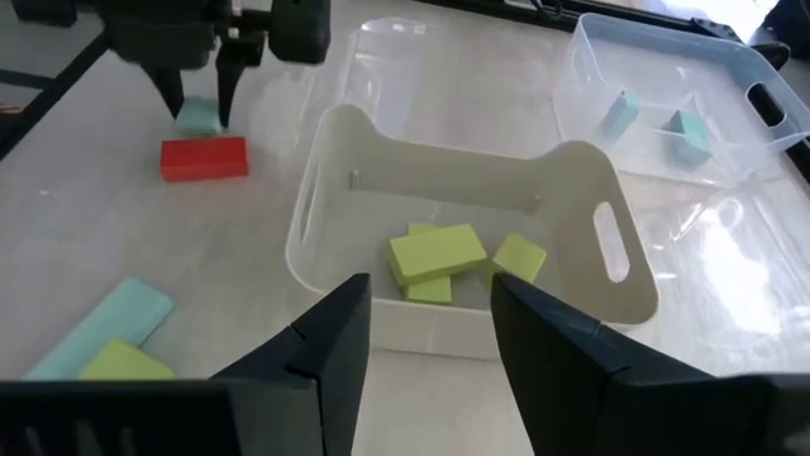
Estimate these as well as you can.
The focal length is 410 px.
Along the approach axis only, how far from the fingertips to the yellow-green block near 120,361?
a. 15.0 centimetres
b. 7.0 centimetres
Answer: b. 7.0 centimetres
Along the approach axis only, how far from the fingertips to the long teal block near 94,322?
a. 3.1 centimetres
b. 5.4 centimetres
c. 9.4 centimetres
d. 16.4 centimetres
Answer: c. 9.4 centimetres
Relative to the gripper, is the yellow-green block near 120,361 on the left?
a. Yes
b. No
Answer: a. Yes
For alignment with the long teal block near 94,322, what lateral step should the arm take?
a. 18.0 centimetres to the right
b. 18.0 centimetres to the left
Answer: b. 18.0 centimetres to the left
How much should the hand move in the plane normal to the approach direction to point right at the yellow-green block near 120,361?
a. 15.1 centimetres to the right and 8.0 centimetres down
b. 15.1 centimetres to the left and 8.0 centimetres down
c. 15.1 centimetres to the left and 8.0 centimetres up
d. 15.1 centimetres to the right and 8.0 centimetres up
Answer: b. 15.1 centimetres to the left and 8.0 centimetres down
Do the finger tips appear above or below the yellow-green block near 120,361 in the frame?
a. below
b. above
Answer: b. above
